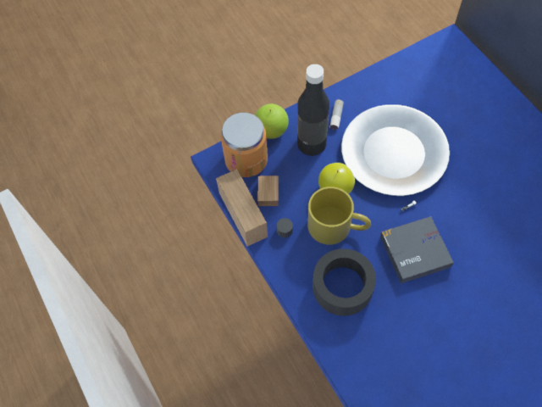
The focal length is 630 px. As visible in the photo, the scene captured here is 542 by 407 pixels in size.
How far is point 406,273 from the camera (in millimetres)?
1145

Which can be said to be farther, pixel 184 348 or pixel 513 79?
pixel 184 348

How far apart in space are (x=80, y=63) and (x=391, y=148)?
1.461m

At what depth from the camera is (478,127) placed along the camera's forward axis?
1.313m

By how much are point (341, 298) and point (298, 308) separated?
0.292ft

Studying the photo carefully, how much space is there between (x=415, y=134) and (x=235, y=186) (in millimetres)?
397

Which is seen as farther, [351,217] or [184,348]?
[184,348]

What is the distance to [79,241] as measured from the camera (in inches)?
78.57

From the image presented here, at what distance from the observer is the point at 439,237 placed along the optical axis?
117.5cm

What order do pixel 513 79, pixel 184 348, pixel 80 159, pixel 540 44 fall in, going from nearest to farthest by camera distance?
pixel 540 44 → pixel 513 79 → pixel 184 348 → pixel 80 159

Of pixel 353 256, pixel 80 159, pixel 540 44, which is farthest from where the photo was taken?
pixel 80 159

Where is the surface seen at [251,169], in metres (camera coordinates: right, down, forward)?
(-0.039, -0.067, 1.245)

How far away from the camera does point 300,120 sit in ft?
3.965

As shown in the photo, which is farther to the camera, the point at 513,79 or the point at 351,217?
the point at 513,79

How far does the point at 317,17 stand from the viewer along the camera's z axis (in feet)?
7.854

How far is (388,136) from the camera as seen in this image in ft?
4.282

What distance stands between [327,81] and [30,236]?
1418mm

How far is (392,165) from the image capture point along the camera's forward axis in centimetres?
127.3

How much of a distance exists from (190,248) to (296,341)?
439mm

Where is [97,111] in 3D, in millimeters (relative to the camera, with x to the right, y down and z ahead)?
(-608, -323, 2226)

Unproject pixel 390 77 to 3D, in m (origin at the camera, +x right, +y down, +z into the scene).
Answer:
(0.261, -0.274, 1.380)

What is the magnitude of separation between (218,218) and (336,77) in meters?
0.681

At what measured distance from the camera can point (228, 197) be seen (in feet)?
3.887
